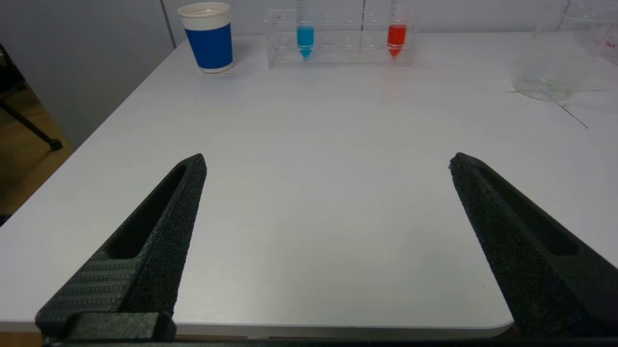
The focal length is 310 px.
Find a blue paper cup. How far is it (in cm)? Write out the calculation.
Pixel: (204, 16)
Endpoints: (188, 39), (231, 36)
Size in the image = sqrt((231 - 188)**2 + (39 - 36)**2) = 43 px
True size ~ 6.4 cm
Distance from the camera = focal length * true size / size in the image = 310 * 6.4 / 43 = 46.1 cm
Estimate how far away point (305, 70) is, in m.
0.511
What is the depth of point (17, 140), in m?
1.623
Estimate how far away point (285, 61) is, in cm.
53.3
